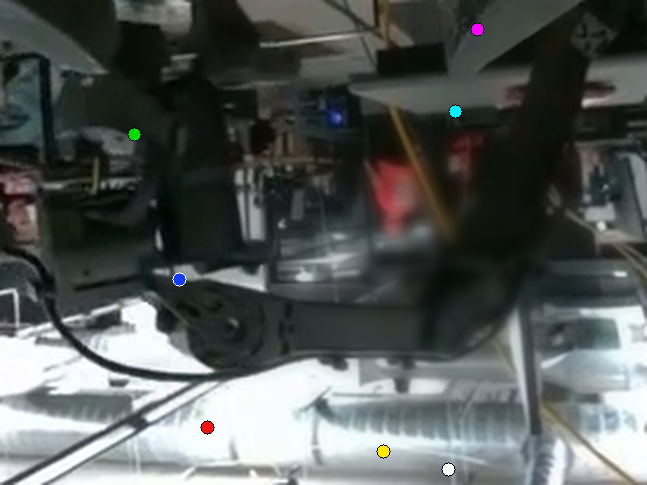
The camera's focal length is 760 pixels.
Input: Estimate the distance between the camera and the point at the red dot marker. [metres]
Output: approx. 4.95 m
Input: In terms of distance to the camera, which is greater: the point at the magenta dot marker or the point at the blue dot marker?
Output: the point at the blue dot marker
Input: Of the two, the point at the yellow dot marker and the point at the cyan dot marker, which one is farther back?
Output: the point at the yellow dot marker
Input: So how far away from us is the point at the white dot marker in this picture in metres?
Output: approx. 4.56 m
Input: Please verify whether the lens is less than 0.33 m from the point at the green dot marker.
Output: no
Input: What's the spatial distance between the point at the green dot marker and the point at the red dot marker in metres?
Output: approx. 4.68 m
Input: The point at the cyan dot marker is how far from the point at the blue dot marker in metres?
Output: approx. 1.04 m
